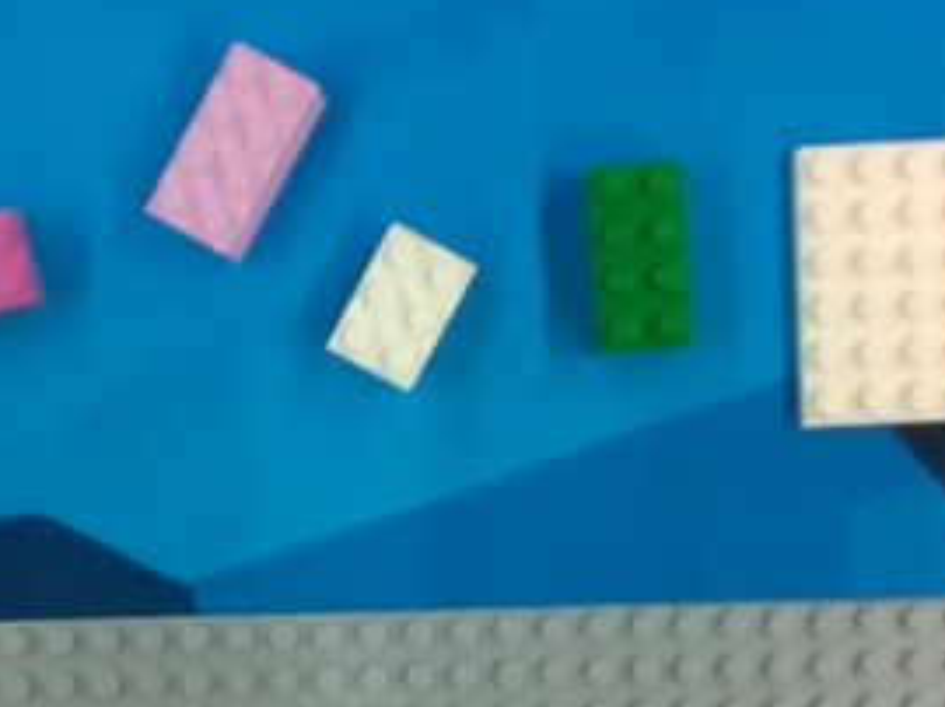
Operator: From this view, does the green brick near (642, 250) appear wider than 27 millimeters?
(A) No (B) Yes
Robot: (A) No
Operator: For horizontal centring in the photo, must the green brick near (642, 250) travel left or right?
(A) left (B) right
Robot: (A) left
